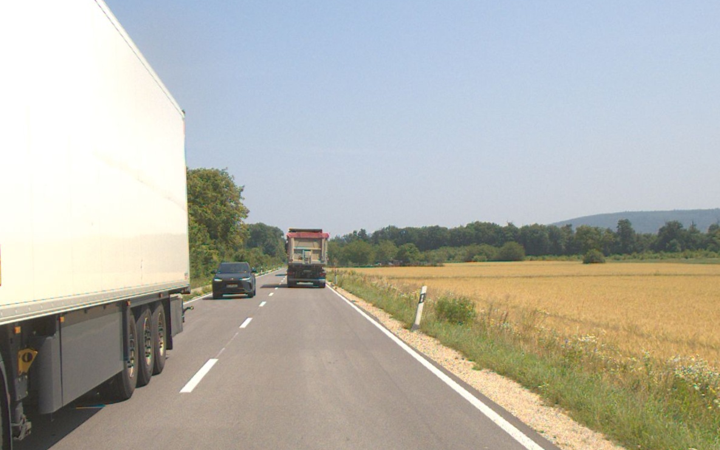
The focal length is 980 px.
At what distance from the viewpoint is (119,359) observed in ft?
33.1

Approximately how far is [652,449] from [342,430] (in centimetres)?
276

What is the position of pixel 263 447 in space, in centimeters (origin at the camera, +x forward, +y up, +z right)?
(819, -178, -82)

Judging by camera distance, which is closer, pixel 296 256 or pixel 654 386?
pixel 654 386

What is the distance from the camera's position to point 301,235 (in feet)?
203

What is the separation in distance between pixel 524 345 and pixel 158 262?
7944mm

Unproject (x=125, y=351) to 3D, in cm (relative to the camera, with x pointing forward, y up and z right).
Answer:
(1037, -129, -251)

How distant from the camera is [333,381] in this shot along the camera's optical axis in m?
13.0

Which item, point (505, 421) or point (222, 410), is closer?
point (505, 421)

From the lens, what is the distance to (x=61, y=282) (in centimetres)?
730

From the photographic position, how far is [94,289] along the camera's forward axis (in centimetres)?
868

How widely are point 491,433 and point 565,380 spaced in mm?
3437

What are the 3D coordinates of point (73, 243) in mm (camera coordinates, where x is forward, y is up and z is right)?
(7835, -142, -2310)

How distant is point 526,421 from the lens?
9.72 m

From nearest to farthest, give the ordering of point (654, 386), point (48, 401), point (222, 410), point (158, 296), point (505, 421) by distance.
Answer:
point (48, 401) < point (505, 421) < point (222, 410) < point (654, 386) < point (158, 296)

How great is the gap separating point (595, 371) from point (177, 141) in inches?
279

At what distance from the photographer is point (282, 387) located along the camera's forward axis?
12.2m

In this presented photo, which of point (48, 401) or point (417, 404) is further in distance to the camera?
point (417, 404)

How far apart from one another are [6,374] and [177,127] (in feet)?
32.1

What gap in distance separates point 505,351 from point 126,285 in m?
7.61

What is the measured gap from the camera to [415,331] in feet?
77.4

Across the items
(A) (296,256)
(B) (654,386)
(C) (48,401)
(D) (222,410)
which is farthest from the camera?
(A) (296,256)

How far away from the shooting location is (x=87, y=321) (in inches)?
344
